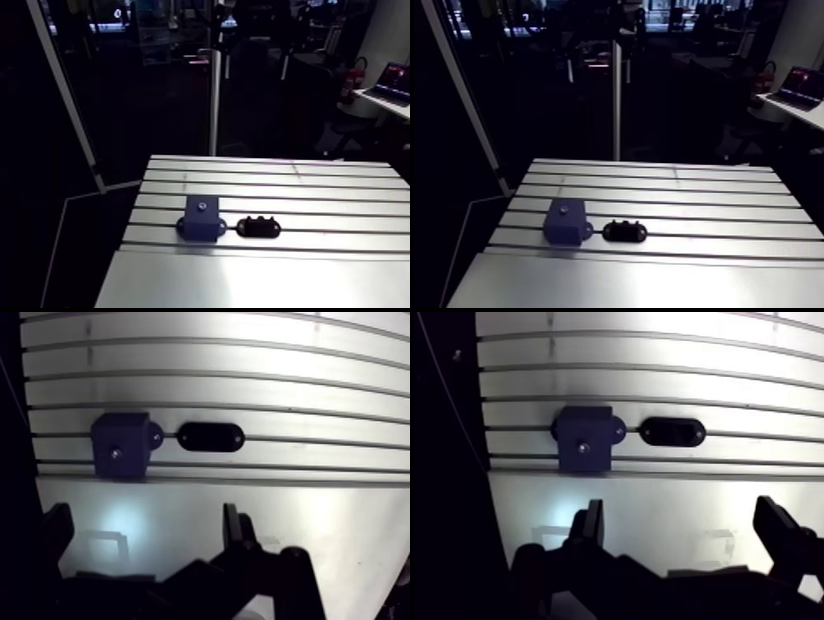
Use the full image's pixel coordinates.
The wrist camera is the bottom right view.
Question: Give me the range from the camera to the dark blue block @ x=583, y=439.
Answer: 42.9 centimetres

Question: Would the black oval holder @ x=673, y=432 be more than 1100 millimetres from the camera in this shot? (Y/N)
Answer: N

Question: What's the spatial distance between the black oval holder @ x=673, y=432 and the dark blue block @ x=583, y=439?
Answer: 14.2 centimetres

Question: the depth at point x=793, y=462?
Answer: 52.2 centimetres

